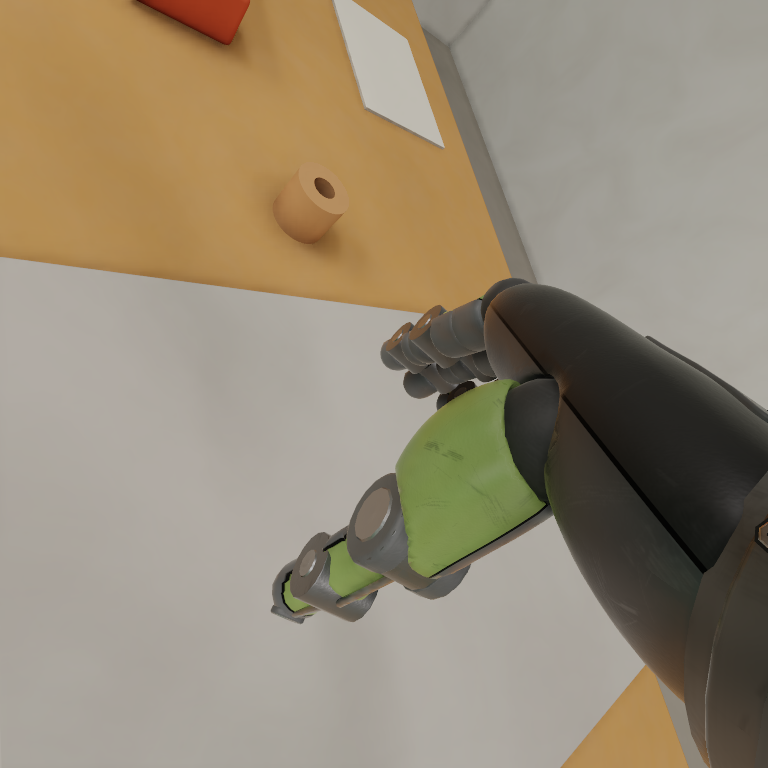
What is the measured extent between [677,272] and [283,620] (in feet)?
8.405

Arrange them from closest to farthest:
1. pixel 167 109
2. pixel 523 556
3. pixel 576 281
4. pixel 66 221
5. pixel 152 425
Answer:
pixel 152 425, pixel 66 221, pixel 167 109, pixel 523 556, pixel 576 281

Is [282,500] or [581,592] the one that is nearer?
[282,500]

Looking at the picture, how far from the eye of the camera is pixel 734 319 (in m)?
2.136

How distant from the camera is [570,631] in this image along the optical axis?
0.603 metres

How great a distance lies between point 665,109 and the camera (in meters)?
2.334

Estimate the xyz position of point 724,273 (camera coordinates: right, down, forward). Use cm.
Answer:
(156.9, -50.9, 216.2)

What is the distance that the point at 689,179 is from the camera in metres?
2.261

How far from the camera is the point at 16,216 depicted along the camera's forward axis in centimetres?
36.8

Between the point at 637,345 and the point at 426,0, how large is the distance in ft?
12.402

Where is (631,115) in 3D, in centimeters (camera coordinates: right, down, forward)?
(129.2, -140.2, 244.9)

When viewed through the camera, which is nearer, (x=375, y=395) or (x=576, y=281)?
(x=375, y=395)

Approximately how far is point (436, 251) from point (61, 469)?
60.0 centimetres

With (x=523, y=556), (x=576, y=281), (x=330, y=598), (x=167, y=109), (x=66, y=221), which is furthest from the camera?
(x=576, y=281)

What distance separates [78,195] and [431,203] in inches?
21.51

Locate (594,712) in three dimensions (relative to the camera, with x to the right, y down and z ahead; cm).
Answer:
(25.9, 40.4, 57.7)

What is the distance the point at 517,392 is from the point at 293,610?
3.66 inches

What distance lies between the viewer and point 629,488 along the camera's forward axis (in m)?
0.064

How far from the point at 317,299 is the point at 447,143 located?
59.4 centimetres

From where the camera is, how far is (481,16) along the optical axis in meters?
3.126

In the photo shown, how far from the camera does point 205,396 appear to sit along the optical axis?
39.9cm

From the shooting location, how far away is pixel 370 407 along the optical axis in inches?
20.41
